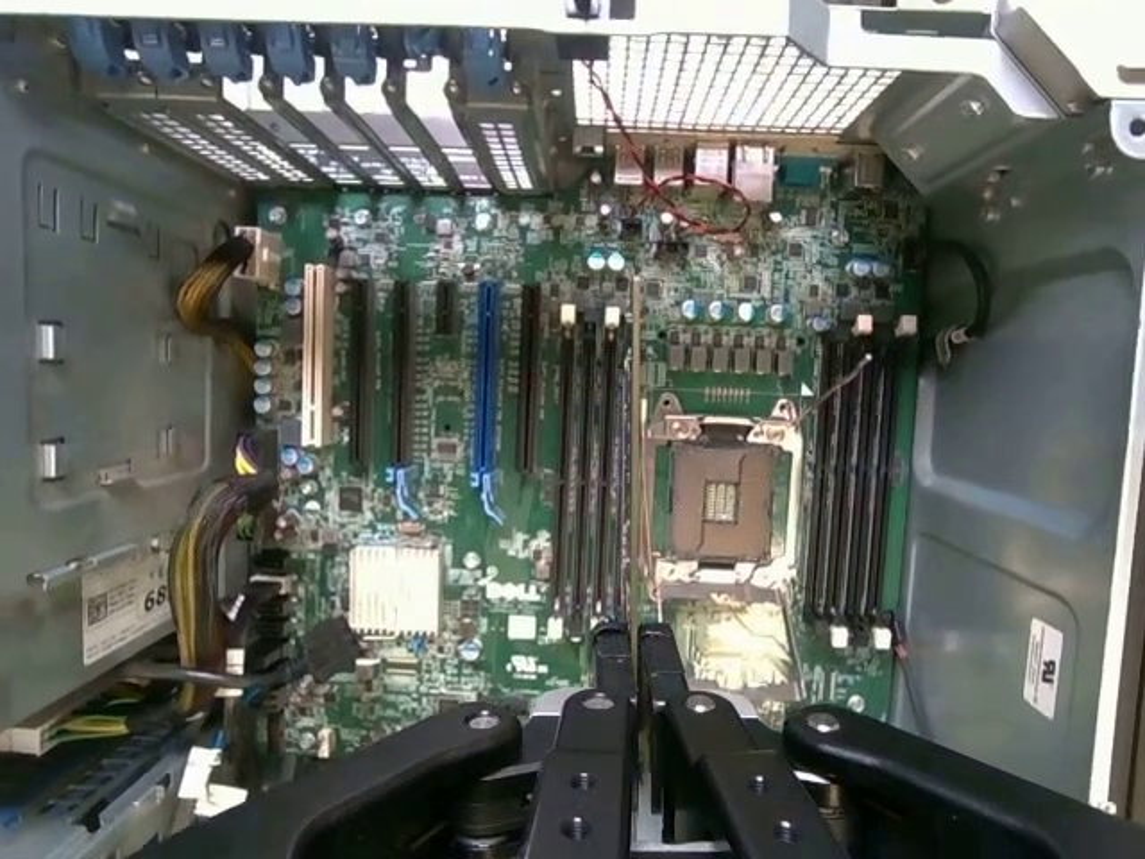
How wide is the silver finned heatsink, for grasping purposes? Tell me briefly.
The width of the silver finned heatsink is 44 millimetres.

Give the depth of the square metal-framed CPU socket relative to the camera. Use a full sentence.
The camera depth at the square metal-framed CPU socket is 344 millimetres.

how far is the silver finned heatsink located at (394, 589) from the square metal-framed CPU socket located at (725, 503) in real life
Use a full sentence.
The square metal-framed CPU socket and the silver finned heatsink sit about 167 millimetres from each other.

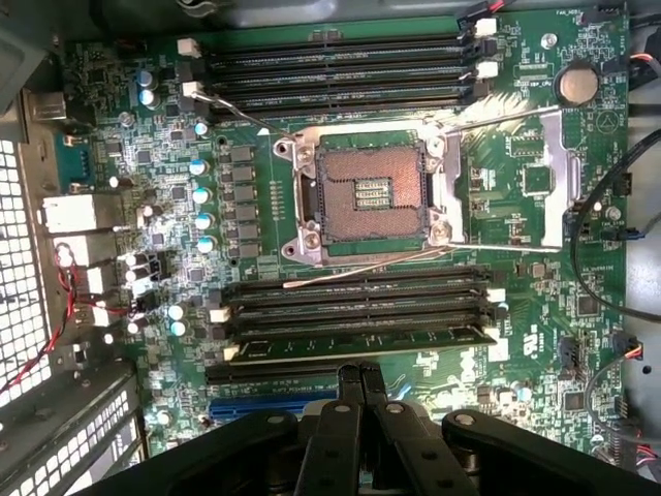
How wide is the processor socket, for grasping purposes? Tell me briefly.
The width of the processor socket is 57 millimetres.

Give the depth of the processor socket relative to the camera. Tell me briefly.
The camera depth at the processor socket is 222 millimetres.

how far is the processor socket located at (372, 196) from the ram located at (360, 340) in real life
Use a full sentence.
The ram and the processor socket sit about 78 millimetres from each other.

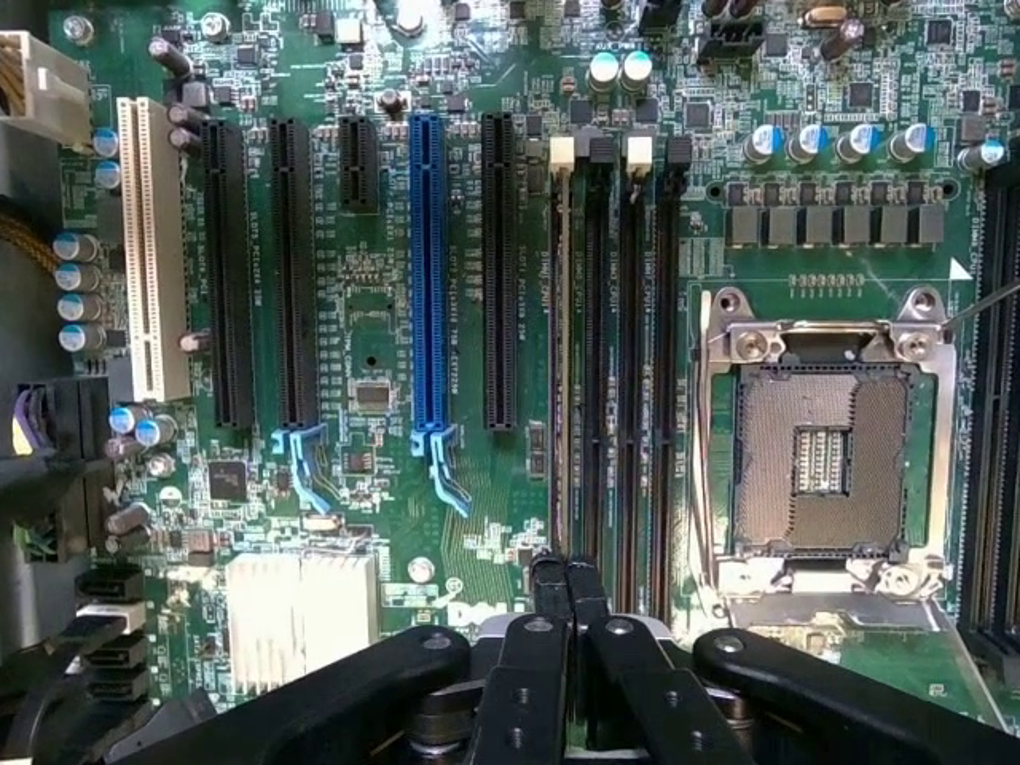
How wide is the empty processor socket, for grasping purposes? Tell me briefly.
The width of the empty processor socket is 49 millimetres.

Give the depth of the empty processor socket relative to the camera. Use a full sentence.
The camera depth at the empty processor socket is 186 millimetres.

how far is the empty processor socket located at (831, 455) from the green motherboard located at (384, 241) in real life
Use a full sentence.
The green motherboard and the empty processor socket sit about 148 millimetres from each other.

